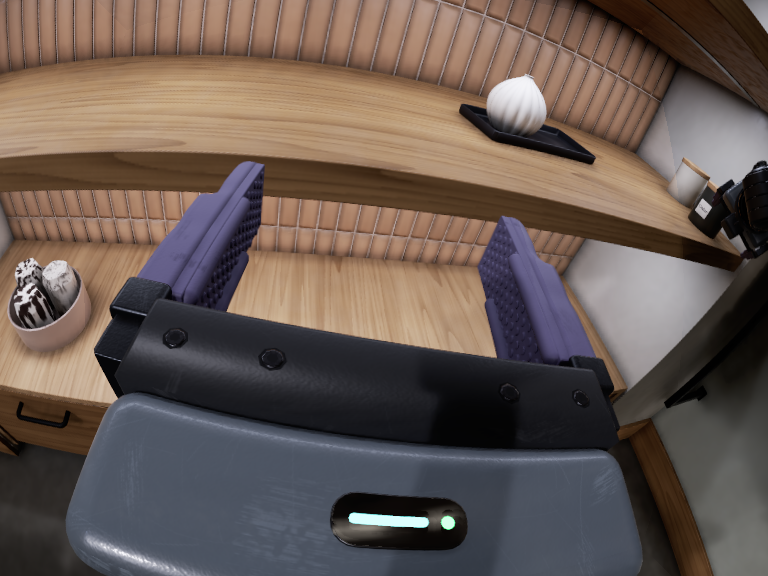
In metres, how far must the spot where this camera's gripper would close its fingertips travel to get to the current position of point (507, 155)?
0.40

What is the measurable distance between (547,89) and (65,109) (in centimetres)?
93.1

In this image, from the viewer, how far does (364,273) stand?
99.4 centimetres

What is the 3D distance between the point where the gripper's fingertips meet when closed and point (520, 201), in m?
0.30

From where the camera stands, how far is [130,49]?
541 mm

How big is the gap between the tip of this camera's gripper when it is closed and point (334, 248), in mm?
871

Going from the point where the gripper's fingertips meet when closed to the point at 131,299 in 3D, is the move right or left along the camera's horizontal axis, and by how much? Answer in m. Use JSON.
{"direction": "left", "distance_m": 0.054}

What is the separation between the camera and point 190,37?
561 millimetres

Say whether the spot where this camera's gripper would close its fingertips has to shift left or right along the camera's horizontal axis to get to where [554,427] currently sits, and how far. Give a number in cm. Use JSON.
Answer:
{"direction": "right", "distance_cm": 3.4}

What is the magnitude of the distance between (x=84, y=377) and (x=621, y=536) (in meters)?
0.84

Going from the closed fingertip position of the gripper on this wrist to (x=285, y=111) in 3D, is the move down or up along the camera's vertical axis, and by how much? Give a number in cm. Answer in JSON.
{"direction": "up", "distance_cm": 18.3}

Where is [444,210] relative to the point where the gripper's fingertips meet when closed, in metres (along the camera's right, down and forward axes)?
(0.067, -0.054, 0.248)

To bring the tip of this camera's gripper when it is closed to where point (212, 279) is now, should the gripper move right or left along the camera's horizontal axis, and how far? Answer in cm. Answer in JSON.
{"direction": "left", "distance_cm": 4.6}

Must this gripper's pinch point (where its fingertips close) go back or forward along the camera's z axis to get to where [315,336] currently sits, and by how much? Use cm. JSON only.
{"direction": "back", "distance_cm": 8.4}

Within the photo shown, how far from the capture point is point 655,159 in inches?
32.89

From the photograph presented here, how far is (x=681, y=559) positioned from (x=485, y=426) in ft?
5.73

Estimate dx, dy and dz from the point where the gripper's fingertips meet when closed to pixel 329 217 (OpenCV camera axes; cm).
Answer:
(-13.4, -14.7, 78.0)

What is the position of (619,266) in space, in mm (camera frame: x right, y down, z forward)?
(699, -64, 983)

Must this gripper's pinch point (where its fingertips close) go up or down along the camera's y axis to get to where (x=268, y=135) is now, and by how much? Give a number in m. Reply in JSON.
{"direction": "up", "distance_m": 0.126}

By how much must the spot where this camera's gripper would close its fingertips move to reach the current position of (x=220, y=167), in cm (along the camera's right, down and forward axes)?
(-15.0, -8.3, 16.9)
